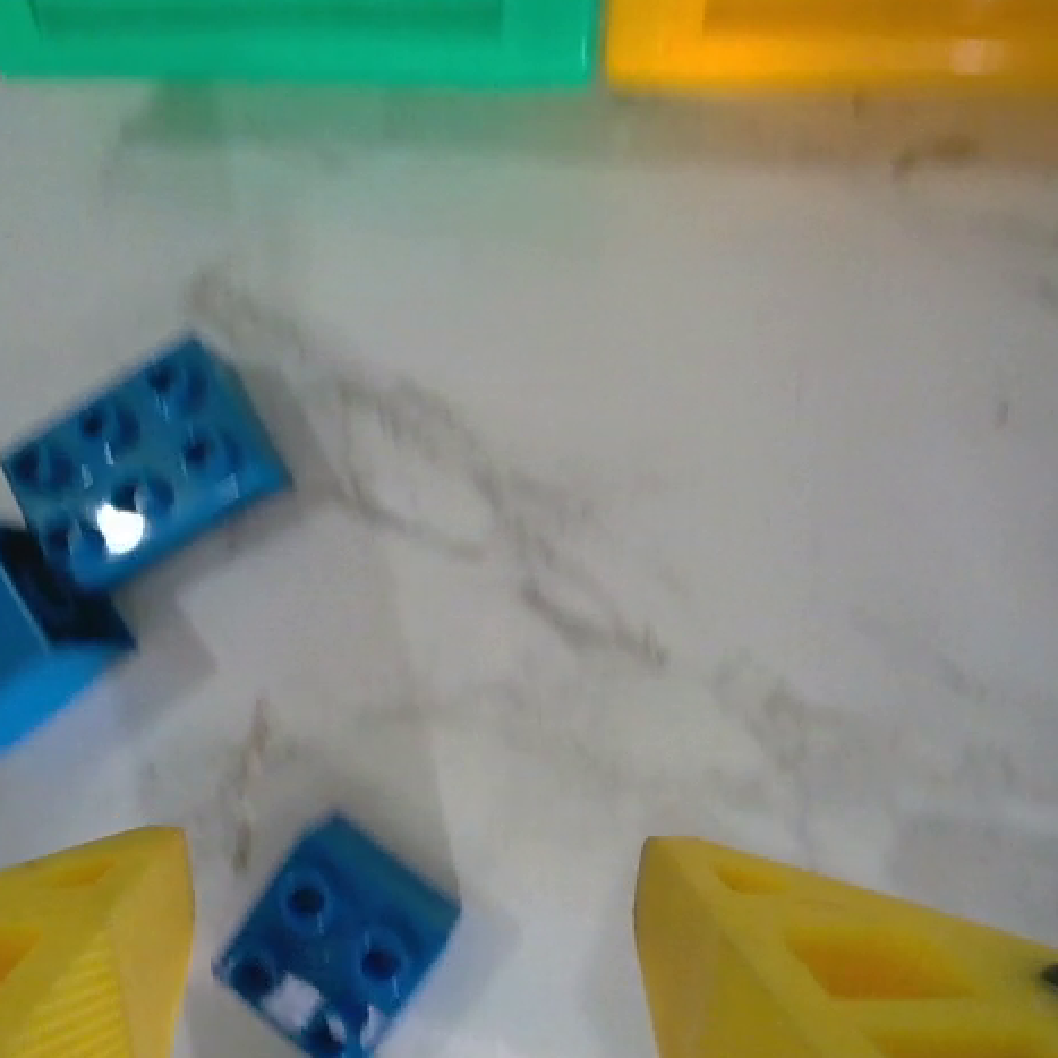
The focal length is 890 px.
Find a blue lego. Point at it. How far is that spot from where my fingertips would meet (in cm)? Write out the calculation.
Where the fingertips would meet: pixel (415, 879), depth ≈ 9.3 cm
Blue lego: pixel (347, 929), depth ≈ 15.1 cm
Forward = object depth − fingertip depth = 15.1 − 9.3 = 5.8 cm
Right of the fingertips ≈ -1.1 cm
Down from the fingertips ≈ 3.1 cm
Distance = √(forward² + right² + down²) = √(5.8² + (-1.1)² + 3.1²) = 6.7 cm
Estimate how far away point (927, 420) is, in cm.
16.0
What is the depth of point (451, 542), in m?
0.176
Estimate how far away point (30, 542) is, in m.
0.174
